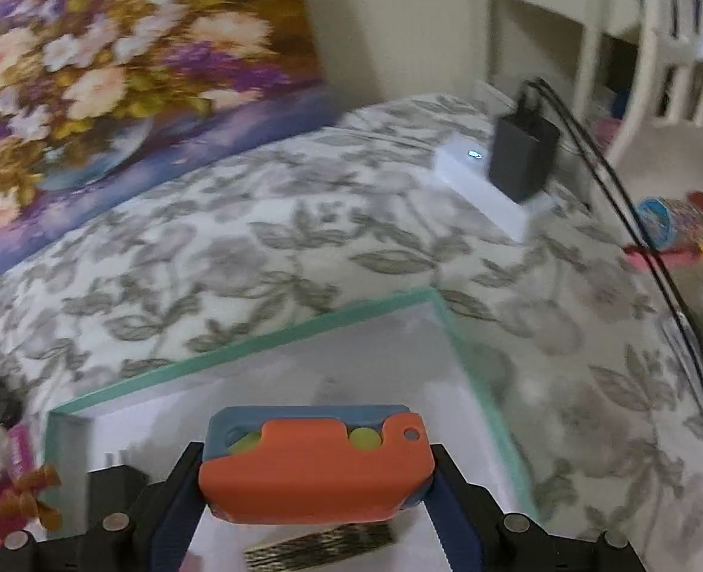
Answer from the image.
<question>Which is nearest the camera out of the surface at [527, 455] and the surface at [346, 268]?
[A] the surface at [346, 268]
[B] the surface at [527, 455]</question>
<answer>B</answer>
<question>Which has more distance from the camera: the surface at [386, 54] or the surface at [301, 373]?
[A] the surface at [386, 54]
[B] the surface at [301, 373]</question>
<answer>A</answer>
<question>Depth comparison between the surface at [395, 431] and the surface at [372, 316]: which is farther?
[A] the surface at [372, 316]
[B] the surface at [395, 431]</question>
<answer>A</answer>
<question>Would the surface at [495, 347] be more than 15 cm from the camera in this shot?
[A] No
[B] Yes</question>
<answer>B</answer>
